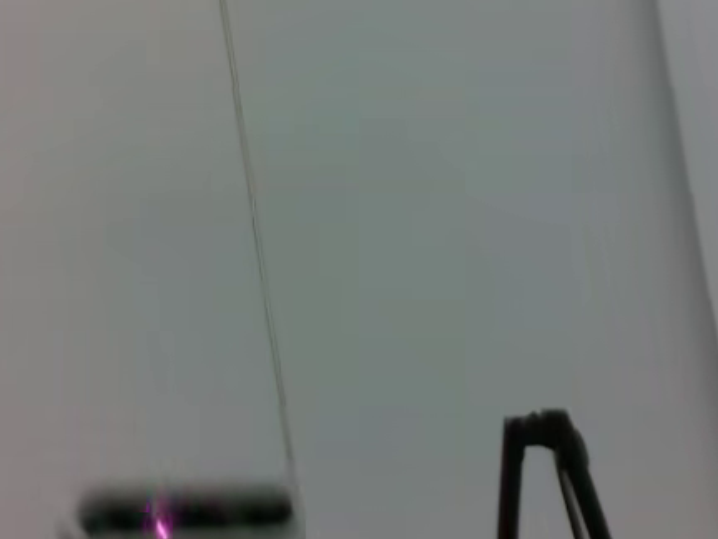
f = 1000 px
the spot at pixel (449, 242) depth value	74.0 centimetres
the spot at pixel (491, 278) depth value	74.4 centimetres
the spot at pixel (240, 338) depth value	71.0 centimetres
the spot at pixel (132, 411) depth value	69.4 centimetres
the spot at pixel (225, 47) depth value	71.8 centimetres
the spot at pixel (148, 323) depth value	69.9 centimetres
